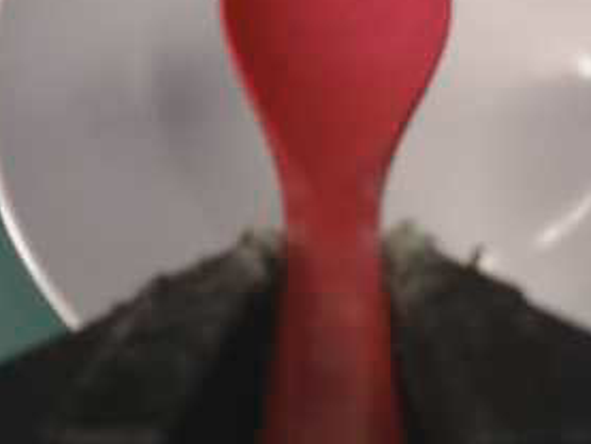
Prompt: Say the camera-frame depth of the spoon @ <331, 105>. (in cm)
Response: 16.7 cm

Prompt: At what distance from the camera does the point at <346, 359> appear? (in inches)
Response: 5.7 in

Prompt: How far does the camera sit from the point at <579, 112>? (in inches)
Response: 11.8 in

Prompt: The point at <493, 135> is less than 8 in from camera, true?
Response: no

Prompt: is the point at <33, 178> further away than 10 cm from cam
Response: yes

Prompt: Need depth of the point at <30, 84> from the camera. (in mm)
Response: 264 mm

